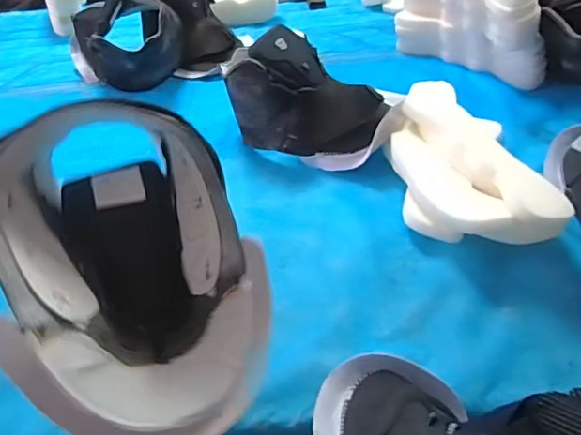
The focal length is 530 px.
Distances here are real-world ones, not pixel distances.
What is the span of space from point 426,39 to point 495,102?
0.688 ft

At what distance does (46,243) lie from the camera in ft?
1.351

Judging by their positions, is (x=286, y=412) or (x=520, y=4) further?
(x=520, y=4)

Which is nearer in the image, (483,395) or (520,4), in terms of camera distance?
(483,395)

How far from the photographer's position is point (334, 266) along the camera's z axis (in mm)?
630

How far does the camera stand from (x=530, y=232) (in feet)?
1.909

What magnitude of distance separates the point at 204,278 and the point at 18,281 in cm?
13.9

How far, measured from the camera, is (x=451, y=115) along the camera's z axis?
75.4 cm

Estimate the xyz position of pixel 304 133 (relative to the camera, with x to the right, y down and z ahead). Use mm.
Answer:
(19, -124, 768)

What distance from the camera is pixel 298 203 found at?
73.8 cm

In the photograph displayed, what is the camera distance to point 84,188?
0.469 metres

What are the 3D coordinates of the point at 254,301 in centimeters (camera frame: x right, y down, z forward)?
(-2.9, 6.3, 41.0)

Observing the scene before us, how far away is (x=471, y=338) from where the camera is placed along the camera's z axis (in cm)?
55.9

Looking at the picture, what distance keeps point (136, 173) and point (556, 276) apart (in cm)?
46.5

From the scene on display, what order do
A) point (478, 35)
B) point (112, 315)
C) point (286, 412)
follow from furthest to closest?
point (478, 35)
point (286, 412)
point (112, 315)

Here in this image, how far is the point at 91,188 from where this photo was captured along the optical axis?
1.534ft

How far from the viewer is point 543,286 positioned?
613 millimetres

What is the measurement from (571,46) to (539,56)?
5.4 centimetres

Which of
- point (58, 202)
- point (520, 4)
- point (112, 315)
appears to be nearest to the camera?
point (112, 315)

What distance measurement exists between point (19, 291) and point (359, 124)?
0.517m

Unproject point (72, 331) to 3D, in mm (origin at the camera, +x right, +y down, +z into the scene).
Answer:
(-157, 81, 375)

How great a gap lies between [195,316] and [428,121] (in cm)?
47.2

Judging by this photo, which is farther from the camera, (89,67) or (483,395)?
(89,67)
